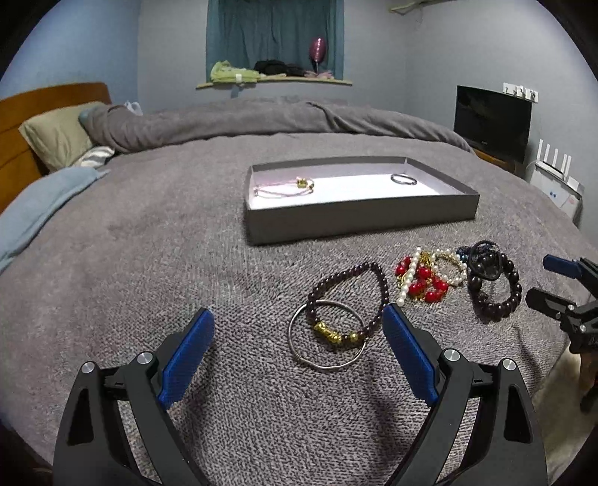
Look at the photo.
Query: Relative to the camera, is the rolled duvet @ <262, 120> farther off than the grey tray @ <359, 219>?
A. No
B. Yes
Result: B
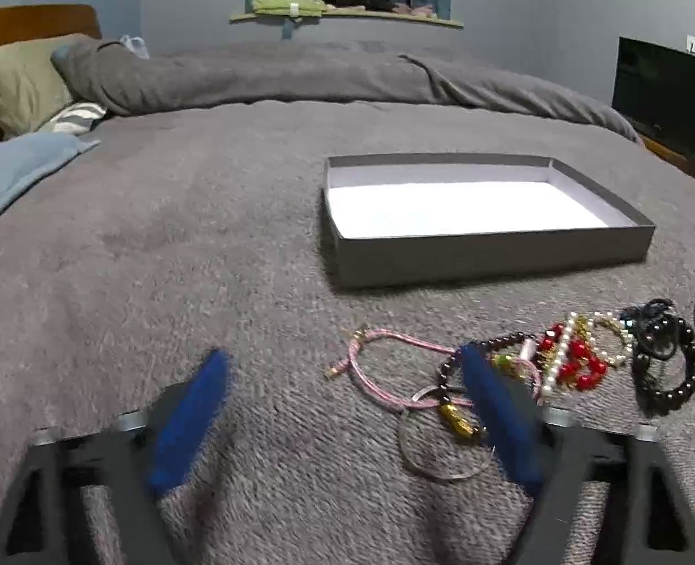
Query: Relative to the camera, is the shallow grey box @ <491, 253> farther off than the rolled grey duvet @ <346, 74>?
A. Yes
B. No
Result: B
